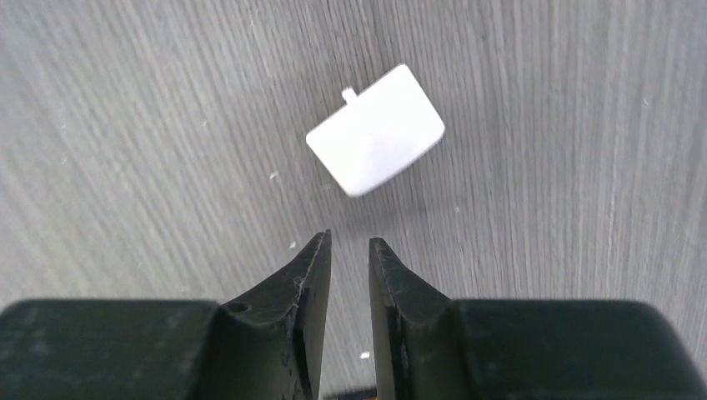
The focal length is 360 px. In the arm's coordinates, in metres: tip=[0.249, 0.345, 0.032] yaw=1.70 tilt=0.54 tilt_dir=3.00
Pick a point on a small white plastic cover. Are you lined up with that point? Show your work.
Small white plastic cover: pixel (376, 135)
Spot straight below the gripper: (343, 225)
Gap right in the image ~ 0.012 m
Gap up in the image ~ 0.042 m
Image right, in the arm's axes = (cos(yaw), sin(yaw)) = (cos(1.70), sin(1.70)) = (-0.129, 0.992)
Image up, in the arm's axes = (-sin(yaw), cos(yaw)) = (-0.992, -0.129)
Move = gap right * image right + gap up * image up = 0.012 * (-0.129, 0.992) + 0.042 * (-0.992, -0.129) = (-0.043, 0.006) m
New position = tip + move = (0.249, 0.345) + (-0.043, 0.006) = (0.206, 0.351) m
Distance to move = sqrt((-0.043)**2 + 0.006**2) = 0.043 m
Lined up (within 0.02 m)? 0.043 >= 0.02, so no
